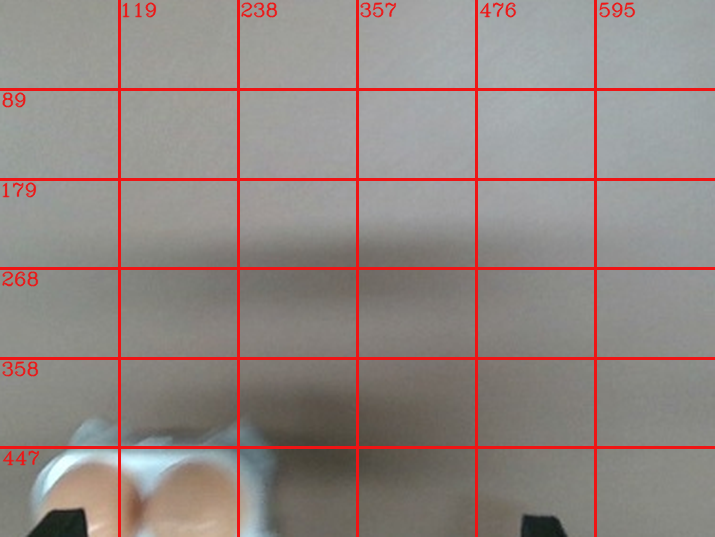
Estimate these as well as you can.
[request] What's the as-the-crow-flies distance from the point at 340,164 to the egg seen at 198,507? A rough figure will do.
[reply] approximately 0.16 metres
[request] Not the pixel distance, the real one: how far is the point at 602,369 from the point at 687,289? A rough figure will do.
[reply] approximately 0.05 metres
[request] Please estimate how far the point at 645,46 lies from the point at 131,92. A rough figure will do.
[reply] approximately 0.23 metres
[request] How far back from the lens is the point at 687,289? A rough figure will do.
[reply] approximately 0.32 metres
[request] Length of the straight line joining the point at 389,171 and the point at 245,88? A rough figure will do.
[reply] approximately 0.07 metres
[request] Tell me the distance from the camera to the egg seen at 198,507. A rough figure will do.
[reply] approximately 0.30 metres
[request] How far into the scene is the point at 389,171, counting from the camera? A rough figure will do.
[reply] approximately 0.33 metres
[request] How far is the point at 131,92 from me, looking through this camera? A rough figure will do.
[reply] approximately 0.33 metres
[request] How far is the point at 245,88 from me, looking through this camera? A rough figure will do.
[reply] approximately 0.33 metres
